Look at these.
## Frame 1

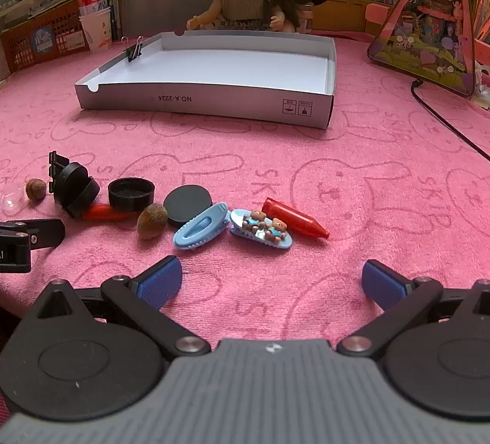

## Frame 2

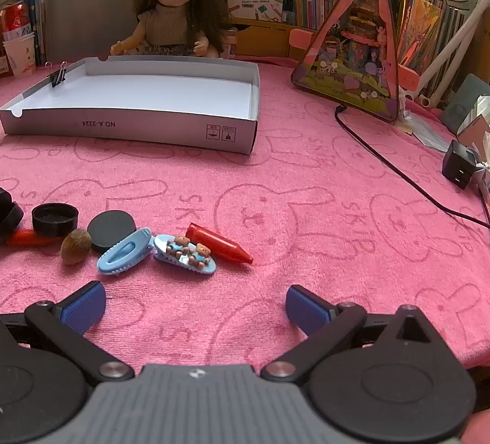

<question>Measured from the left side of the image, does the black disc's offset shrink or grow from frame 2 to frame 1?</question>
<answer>grow</answer>
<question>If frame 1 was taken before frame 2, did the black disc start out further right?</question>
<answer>yes</answer>
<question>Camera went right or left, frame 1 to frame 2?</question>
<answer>right</answer>
